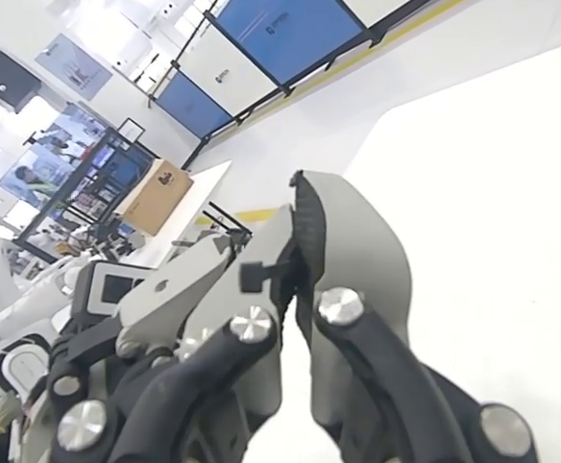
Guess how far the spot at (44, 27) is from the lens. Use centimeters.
The depth of the spot at (44, 27) is 371.0cm.
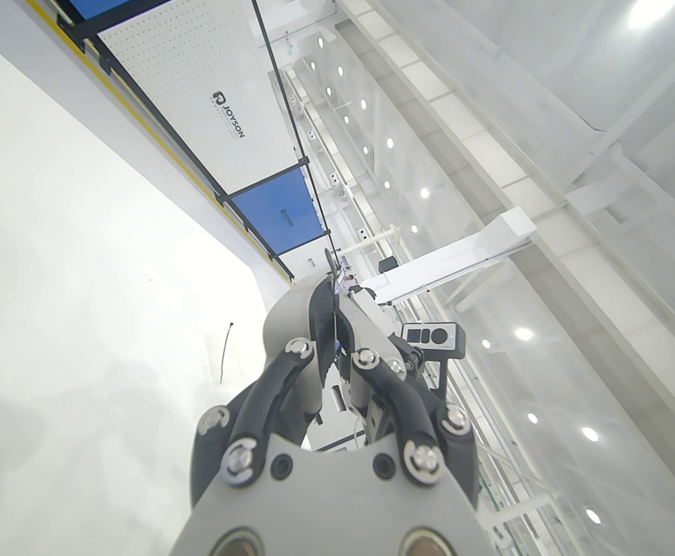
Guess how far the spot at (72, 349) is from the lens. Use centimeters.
The depth of the spot at (72, 349) is 19.8cm.
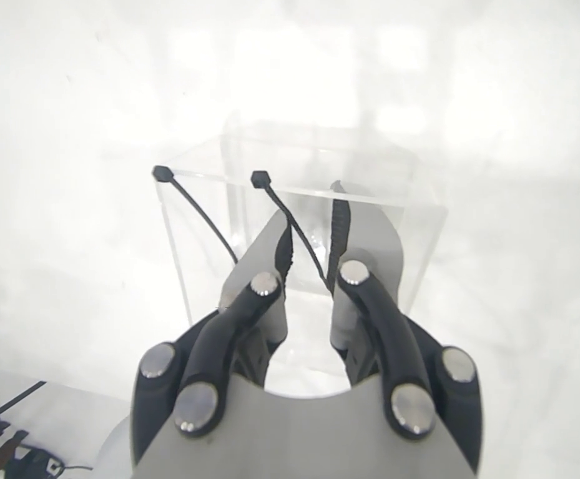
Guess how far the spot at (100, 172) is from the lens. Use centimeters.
The depth of the spot at (100, 172) is 15.8cm.
